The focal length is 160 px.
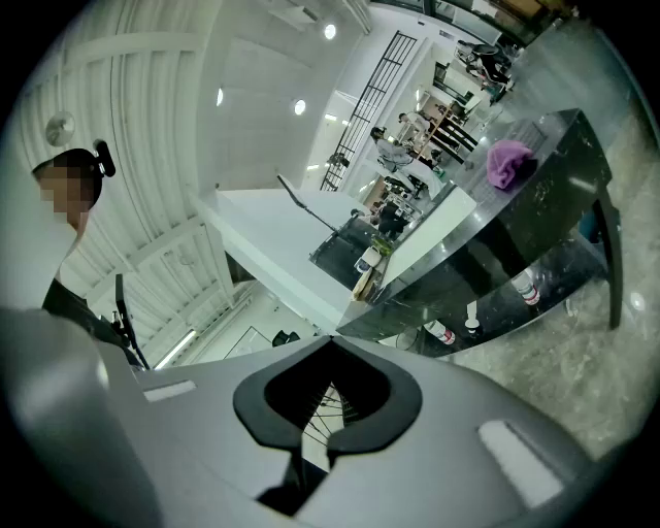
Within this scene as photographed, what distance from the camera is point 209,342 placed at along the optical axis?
284.6cm

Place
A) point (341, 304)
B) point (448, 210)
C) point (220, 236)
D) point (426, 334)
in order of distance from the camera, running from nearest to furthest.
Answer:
point (448, 210), point (426, 334), point (341, 304), point (220, 236)

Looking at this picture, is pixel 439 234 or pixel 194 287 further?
pixel 194 287

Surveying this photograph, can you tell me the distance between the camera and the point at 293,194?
1.399 metres

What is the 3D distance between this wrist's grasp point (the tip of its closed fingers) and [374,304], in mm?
415

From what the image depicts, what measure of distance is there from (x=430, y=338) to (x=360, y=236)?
5.720 ft

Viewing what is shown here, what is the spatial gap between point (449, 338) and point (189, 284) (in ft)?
11.225

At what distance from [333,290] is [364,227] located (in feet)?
4.800

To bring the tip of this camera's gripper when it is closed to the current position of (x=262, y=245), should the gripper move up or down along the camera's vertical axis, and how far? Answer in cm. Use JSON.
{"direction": "up", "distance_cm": 19.0}

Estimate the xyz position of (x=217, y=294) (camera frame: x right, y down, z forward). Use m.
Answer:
(-2.503, 0.698, 2.898)

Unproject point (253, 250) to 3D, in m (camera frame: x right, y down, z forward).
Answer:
(-0.675, -0.103, 1.240)

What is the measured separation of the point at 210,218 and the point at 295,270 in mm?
1081

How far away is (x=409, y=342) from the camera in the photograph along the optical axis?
1002 millimetres

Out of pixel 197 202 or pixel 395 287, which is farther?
pixel 197 202

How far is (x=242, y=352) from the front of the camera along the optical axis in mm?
2580

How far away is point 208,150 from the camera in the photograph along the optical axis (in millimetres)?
1073

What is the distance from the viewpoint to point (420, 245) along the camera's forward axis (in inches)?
18.72

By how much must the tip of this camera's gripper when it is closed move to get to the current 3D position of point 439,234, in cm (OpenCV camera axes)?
(30.7, -13.1, 28.0)

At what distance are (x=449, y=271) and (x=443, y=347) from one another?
59.9 centimetres

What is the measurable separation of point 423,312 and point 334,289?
920mm

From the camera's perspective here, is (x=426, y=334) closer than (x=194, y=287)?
Yes

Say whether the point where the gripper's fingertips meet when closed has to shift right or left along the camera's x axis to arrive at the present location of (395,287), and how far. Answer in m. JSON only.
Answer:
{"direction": "right", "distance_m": 0.188}

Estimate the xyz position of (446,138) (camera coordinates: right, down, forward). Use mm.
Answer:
(2137, -2337, 2100)

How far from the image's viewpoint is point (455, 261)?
10.60 inches

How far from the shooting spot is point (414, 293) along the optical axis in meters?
0.368

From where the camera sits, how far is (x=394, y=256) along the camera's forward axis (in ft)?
2.304

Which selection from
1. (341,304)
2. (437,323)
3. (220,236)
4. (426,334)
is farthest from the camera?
(220,236)
